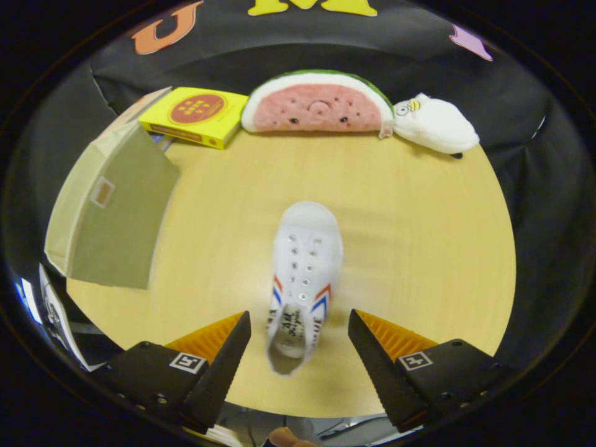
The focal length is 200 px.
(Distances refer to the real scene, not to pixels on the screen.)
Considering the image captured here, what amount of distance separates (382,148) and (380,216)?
174 millimetres

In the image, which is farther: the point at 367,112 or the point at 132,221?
the point at 367,112

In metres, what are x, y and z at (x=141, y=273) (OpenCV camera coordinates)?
(-0.260, 0.092, 0.243)

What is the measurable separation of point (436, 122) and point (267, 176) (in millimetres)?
337

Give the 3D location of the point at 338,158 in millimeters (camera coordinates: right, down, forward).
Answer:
(70, -134, 333)

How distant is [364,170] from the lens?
1.060ft

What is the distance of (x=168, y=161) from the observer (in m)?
0.289

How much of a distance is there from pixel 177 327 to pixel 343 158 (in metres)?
0.434

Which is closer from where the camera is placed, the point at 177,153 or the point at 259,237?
the point at 259,237

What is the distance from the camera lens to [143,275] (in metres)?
0.246

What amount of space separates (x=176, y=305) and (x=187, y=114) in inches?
17.05

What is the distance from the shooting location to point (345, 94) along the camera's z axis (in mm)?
265

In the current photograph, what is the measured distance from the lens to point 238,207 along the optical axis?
0.999ft

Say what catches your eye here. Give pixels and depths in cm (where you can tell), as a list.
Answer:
- olive fabric storage box (108, 211)
- round wooden table (429, 248)
- white plush toy (436, 123): 25.4 cm
- yellow book (198, 114): 32.9 cm
- watermelon-slice plush (318, 105): 28.6 cm
- white shoe (306, 274)

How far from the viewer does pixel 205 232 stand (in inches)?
11.50

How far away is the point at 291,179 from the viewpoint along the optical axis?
1.044 feet

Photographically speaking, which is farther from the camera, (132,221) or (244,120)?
(244,120)

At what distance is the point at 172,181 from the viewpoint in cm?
31.8
